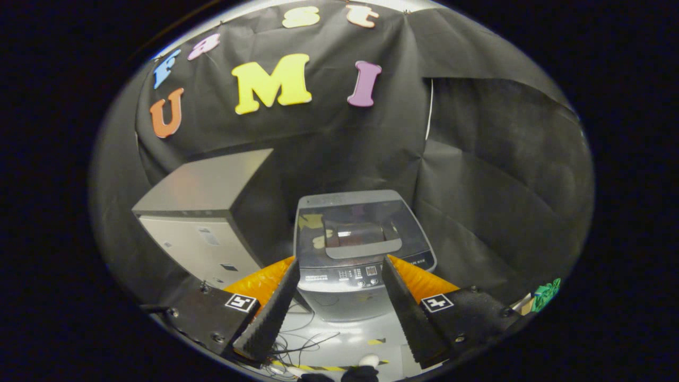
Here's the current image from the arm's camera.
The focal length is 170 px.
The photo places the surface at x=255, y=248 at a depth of 11 in.
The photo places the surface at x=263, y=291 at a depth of 3 in.
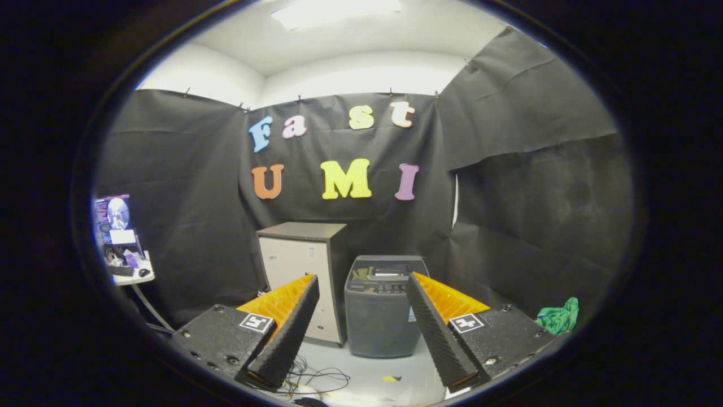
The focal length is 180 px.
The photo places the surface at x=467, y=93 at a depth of 25 in.
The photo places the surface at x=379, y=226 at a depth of 47 in.
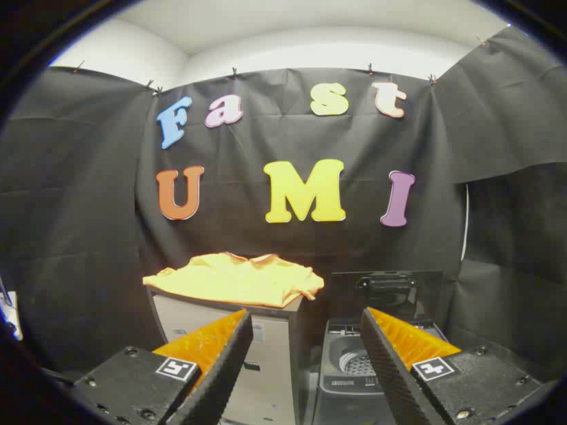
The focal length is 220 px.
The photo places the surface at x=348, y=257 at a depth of 38 in.
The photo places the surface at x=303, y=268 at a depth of 23 in.
